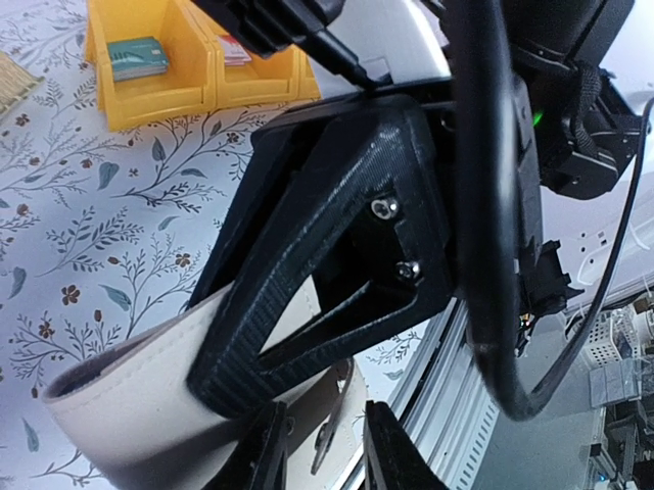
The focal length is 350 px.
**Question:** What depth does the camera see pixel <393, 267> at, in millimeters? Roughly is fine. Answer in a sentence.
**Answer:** The distance from the camera to pixel <393, 267> is 96 mm.

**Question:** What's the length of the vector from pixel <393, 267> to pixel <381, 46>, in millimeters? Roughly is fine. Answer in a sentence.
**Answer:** The real-world distance between pixel <393, 267> and pixel <381, 46> is approximately 66 mm.

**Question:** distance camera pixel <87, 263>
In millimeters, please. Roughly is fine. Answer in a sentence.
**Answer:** Pixel <87, 263> sits 243 mm from the camera.

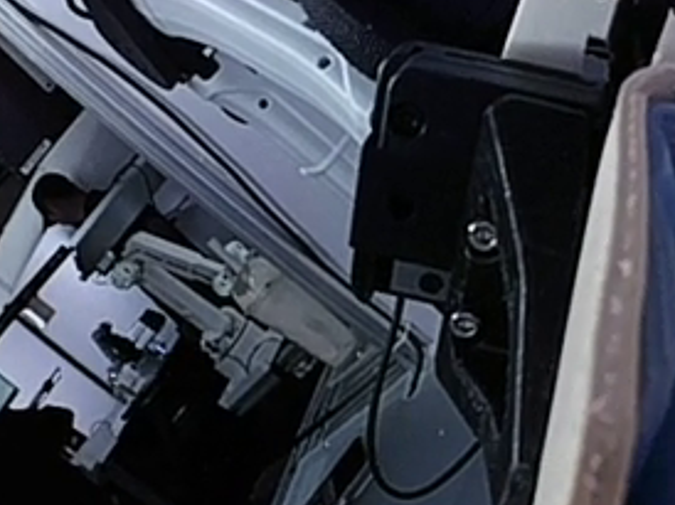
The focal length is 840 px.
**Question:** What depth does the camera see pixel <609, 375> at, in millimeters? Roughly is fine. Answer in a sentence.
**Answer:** The distance from the camera to pixel <609, 375> is 54 mm.

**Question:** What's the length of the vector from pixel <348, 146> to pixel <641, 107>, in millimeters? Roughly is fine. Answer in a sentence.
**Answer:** The real-world distance between pixel <348, 146> and pixel <641, 107> is approximately 408 mm.

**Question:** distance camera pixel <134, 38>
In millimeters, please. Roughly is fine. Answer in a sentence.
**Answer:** Pixel <134, 38> sits 440 mm from the camera.

